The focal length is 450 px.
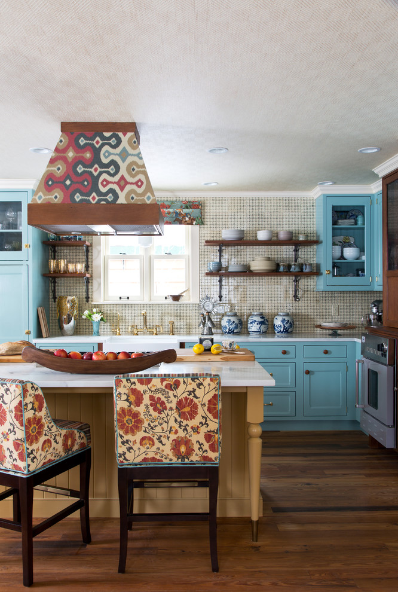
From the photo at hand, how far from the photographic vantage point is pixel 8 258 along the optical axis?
4449 millimetres

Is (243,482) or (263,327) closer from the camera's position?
(243,482)

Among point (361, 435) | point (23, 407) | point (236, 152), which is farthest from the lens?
point (361, 435)

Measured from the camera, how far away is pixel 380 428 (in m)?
3.73

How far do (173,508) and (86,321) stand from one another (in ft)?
9.07

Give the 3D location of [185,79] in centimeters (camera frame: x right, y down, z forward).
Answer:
(-7, -114, 237)

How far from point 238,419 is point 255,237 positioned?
279 cm

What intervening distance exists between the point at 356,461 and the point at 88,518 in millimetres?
2226

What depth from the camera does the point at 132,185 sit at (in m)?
2.94

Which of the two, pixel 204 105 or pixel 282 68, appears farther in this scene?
pixel 204 105

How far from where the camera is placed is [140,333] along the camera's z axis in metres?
4.96

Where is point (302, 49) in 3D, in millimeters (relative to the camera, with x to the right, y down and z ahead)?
(485, -1153, 2100)

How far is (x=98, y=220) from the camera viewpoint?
288cm

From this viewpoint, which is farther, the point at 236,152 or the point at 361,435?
the point at 361,435

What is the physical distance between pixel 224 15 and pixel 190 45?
26 cm

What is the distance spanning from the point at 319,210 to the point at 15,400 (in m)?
3.86

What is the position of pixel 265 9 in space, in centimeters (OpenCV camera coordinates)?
(27, -115, 181)

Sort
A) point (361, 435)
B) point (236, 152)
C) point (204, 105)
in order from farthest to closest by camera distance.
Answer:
1. point (361, 435)
2. point (236, 152)
3. point (204, 105)

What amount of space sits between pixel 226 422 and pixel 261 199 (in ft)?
10.0

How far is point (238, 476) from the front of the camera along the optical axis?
2707mm

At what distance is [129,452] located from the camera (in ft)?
6.90

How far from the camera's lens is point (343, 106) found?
274cm

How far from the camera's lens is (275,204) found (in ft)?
16.7
